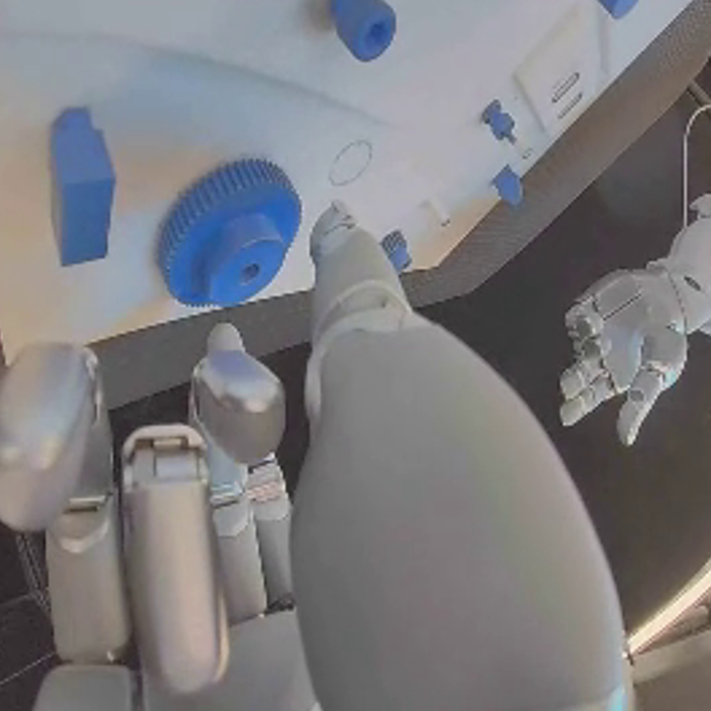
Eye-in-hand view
| pixel (273, 305) distance to camera | 24.1 cm. |
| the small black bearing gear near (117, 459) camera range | No small black bearing gear in view. |
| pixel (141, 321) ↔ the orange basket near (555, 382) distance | Not found. |
| camera distance pixel (577, 71) minus the blue gear near (227, 238) | 7.2 cm. |
